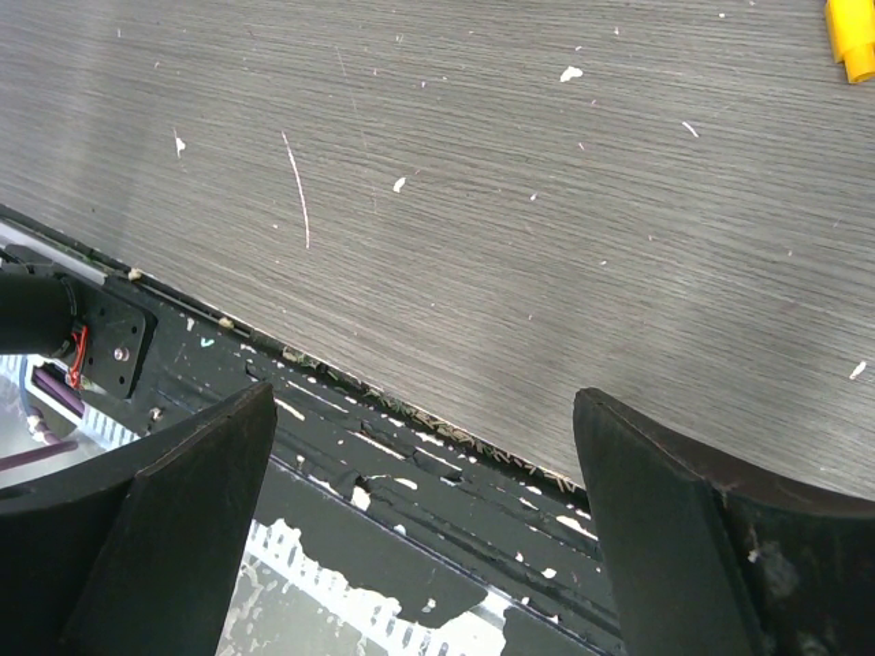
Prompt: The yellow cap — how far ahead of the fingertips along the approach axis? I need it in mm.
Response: 138

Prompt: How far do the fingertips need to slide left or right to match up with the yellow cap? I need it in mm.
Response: 169 to the right

